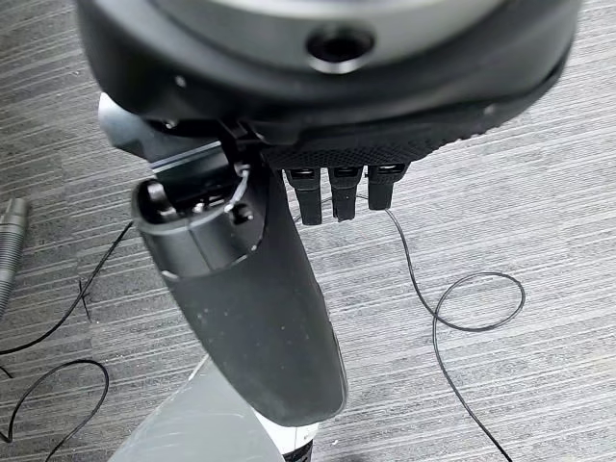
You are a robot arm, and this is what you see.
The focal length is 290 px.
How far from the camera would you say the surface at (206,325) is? It's 0.077 metres away.
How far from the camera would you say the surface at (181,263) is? It's 0.065 metres away.
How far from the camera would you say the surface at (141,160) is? It's 0.602 metres away.
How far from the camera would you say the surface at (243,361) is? It's 0.084 metres away.
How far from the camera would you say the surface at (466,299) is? It's 0.543 metres away.
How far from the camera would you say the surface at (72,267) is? It's 0.592 metres away.
